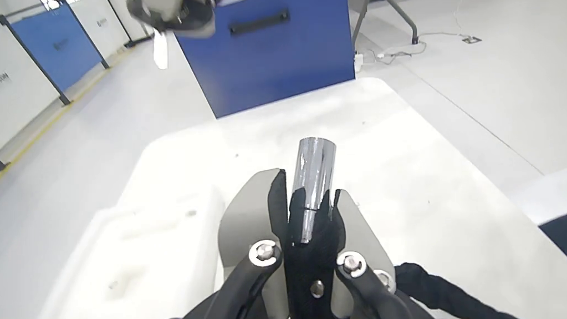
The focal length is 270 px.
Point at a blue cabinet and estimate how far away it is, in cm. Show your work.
Position in the image: (271, 39)
Opposite edges: (188, 62), (349, 16)
Span in the image = √((349 - 188)² + (62 - 16)²) = 167 px
Actual span ≈ 40.1 cm
Distance from the camera = focal length × actual span / span in the image = 270 × 40.1 / 167 = 64.8 cm
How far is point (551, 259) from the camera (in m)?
0.26
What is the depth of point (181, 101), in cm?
247.2
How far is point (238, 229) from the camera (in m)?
0.10
